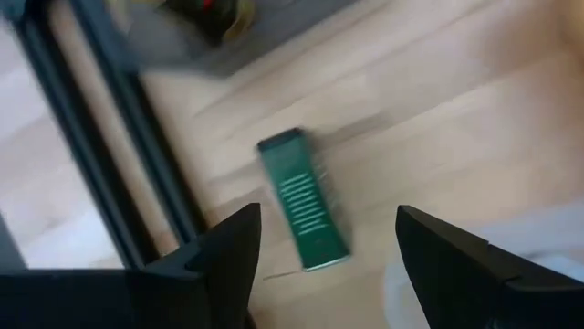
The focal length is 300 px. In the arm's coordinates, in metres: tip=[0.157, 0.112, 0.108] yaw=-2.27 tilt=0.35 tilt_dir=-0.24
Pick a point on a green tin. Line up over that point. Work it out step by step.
Green tin: at (304, 212)
Going straight down, the gripper lands at: (330, 195)
Gap right in the image ≈ -0.015 m
Gap up in the image ≈ -0.009 m
Image right, in the arm's axes = (cos(yaw), sin(yaw)) = (cos(-2.27), sin(-2.27)) = (-0.644, -0.765)
Image up, in the arm's axes = (-sin(yaw), cos(yaw)) = (0.765, -0.644)
Move = gap right * image right + gap up * image up = -0.015 * (-0.644, -0.765) + (-0.009) * (0.765, -0.644) = (0.003, 0.017) m
Goal = tip + move = (0.157, 0.112) + (0.003, 0.017) = (0.160, 0.129) m
Distance to move = sqrt(0.003^2 + 0.017^2) = 0.017 m
Lined up to begin with (within 0.02 m)? 0.017 < 0.02, so yes
